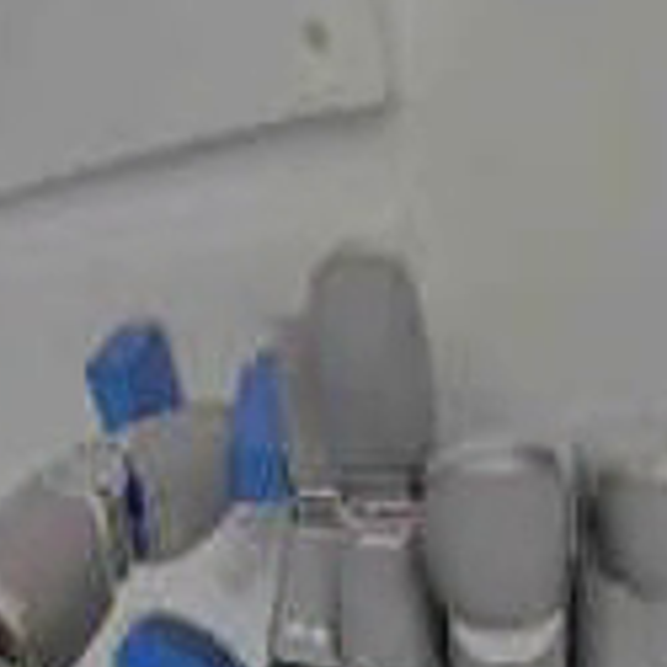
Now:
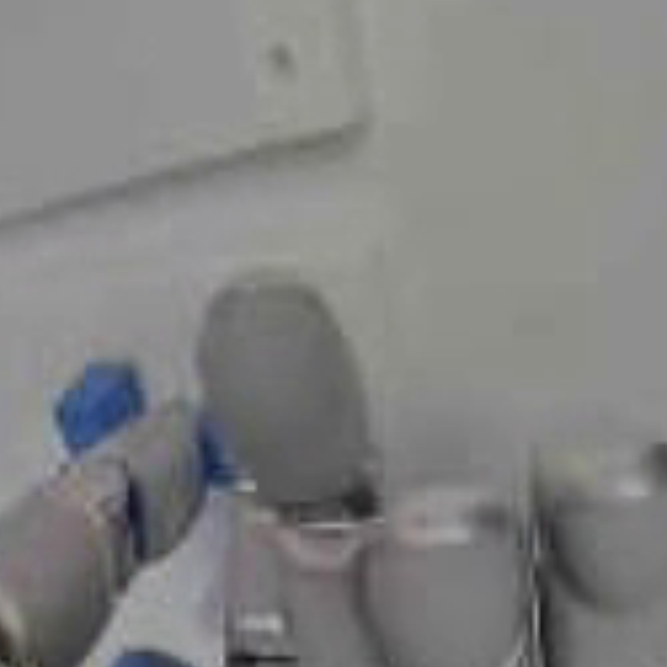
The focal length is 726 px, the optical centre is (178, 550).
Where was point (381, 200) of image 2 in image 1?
[409, 177]
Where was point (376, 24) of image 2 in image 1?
[409, 7]
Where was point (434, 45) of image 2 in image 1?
[465, 30]
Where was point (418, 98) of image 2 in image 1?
[448, 80]
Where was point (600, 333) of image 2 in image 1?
[617, 314]
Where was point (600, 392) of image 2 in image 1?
[616, 371]
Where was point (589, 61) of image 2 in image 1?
[613, 51]
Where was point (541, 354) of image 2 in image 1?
[560, 332]
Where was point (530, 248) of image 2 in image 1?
[552, 228]
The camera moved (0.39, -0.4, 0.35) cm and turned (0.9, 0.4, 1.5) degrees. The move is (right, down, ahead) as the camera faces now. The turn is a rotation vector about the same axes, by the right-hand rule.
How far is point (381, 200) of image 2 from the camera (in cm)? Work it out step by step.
In image 1: (409, 177)
Lens distortion: too large to triangulate
Depth ≈ 11.3 cm
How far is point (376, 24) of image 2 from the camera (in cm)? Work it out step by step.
In image 1: (409, 7)
Lens distortion: too large to triangulate
Depth ≈ 9.8 cm
